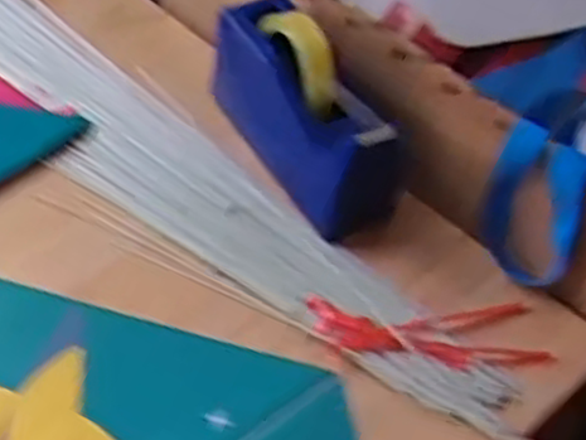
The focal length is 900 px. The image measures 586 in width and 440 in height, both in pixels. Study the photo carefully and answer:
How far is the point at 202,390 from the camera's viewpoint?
2.082ft

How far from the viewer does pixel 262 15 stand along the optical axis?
2.590ft

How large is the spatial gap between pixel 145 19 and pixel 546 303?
52.9 cm

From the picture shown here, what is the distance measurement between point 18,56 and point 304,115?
0.32m

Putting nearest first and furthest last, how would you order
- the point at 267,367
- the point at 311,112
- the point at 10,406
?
the point at 10,406
the point at 267,367
the point at 311,112

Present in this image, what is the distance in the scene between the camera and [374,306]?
691 mm

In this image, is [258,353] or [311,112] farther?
[311,112]

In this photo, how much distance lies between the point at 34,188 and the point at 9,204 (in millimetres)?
26

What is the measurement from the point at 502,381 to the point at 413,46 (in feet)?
0.93

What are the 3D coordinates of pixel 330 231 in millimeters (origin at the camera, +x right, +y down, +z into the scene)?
(29, 10, 749)

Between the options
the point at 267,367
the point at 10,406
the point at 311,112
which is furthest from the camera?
the point at 311,112

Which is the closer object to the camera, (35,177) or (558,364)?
(558,364)

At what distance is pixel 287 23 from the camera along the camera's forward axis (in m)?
0.77

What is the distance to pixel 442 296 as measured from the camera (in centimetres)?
73.1

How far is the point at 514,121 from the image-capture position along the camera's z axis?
0.71 meters

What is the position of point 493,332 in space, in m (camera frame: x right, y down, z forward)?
(0.148, 0.085, 0.697)

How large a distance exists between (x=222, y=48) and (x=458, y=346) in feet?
1.12

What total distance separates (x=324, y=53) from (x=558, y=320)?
0.920ft

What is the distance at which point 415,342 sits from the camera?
67.4 cm

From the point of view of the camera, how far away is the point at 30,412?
0.60 meters

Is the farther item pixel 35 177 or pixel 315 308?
pixel 35 177

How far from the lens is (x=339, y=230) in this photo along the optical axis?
2.431ft

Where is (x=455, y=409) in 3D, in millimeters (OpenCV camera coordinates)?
(112, 133, 644)
